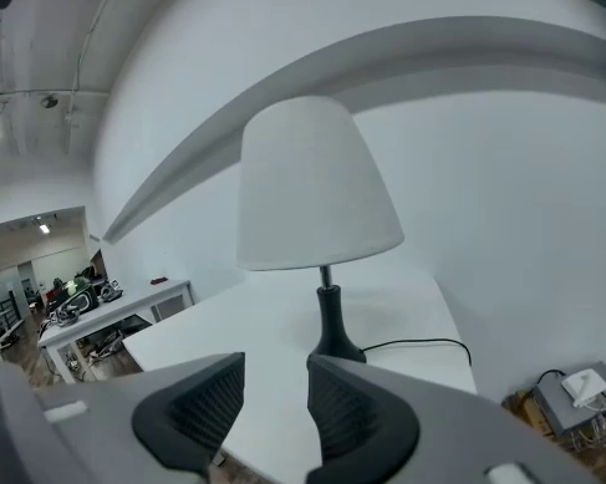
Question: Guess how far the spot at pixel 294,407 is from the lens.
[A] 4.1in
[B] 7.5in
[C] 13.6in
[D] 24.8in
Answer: B

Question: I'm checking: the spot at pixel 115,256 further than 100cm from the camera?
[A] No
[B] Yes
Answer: B

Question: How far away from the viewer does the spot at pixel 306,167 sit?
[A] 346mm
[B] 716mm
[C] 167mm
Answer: C

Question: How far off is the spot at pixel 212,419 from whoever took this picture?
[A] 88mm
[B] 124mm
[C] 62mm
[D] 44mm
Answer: C

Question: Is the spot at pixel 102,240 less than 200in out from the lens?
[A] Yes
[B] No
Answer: A

